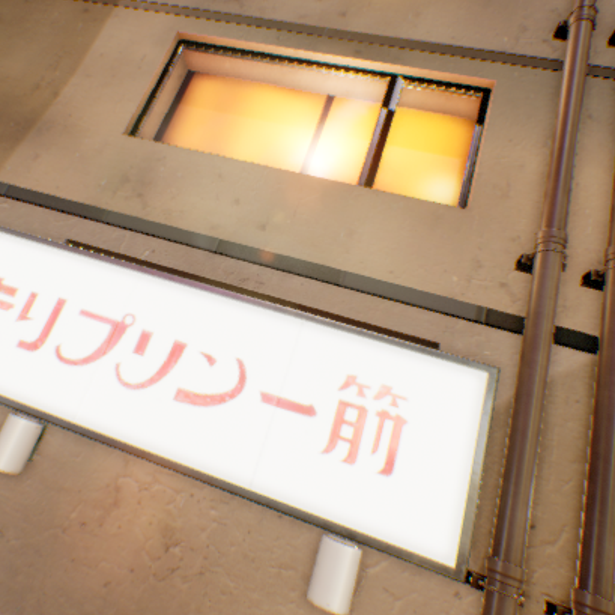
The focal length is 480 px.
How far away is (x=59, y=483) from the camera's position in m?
3.87

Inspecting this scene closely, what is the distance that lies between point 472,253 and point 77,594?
14.2 ft

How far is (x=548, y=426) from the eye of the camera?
405cm

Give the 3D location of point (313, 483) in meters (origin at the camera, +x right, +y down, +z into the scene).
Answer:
(0.02, 1.30, 3.68)

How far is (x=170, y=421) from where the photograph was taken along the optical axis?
382 centimetres

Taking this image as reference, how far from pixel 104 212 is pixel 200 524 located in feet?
10.2

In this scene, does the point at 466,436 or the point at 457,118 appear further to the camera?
the point at 457,118

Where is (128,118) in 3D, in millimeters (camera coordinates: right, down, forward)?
(-2050, -2168, 5186)

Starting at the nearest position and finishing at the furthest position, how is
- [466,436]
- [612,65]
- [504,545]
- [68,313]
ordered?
[504,545]
[466,436]
[68,313]
[612,65]

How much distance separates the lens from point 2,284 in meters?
4.23

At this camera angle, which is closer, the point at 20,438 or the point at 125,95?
the point at 20,438

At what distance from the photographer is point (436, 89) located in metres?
5.43

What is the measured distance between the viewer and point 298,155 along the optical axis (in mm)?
5670

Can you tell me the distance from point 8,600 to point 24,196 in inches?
148

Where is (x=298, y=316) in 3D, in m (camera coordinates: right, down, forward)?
(-0.10, 0.07, 4.12)

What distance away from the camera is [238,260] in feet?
15.0

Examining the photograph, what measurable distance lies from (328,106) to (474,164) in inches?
77.8

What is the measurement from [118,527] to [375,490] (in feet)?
6.67

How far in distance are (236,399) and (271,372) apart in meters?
0.35

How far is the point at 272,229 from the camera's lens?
4.67 meters

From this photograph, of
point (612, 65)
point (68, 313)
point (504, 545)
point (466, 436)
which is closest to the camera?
point (504, 545)

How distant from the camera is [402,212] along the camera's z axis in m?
4.72

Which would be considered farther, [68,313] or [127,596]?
[68,313]
